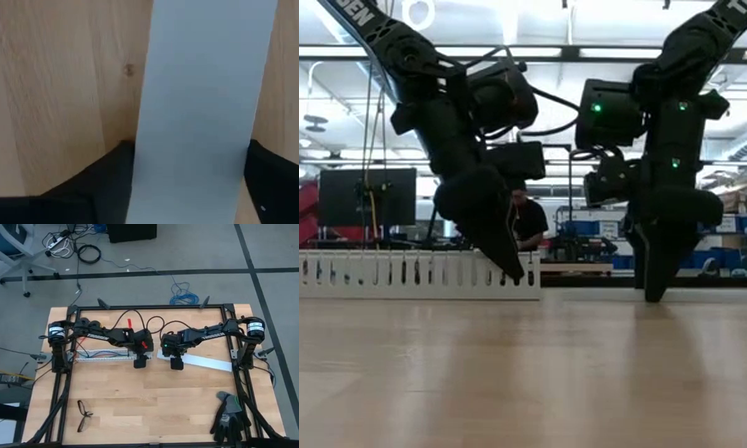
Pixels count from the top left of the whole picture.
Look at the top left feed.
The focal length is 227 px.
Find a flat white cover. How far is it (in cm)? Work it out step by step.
Position in the image: (208, 76)
Edge pixels: (140, 103), (254, 117)
Size in the image = √((254 - 140)² + (117 - 103)²) = 115 px
Actual size ≈ 4.6 cm
Depth = focal length · actual size / size in the image = 227 · 4.6 / 115 = 9.1 cm
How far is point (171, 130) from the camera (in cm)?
9.3
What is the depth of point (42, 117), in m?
0.09
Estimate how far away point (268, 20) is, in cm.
8.5
